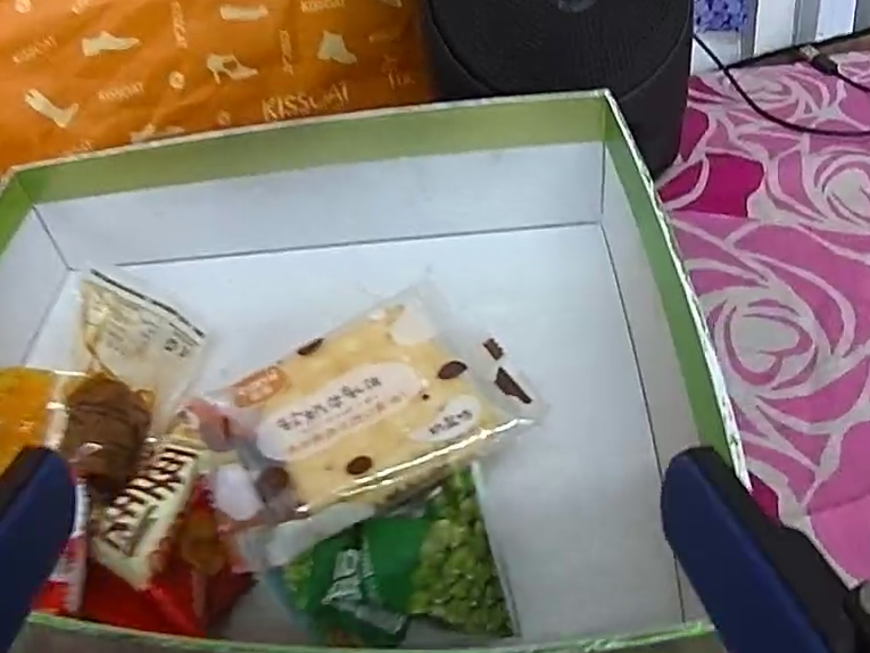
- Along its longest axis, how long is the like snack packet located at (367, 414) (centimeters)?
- Somewhere around 9.0 centimeters.
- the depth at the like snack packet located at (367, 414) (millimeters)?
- Close to 184 millimeters.
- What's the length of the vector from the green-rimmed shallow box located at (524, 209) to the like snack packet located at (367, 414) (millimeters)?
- About 152 millimeters, straight-line.
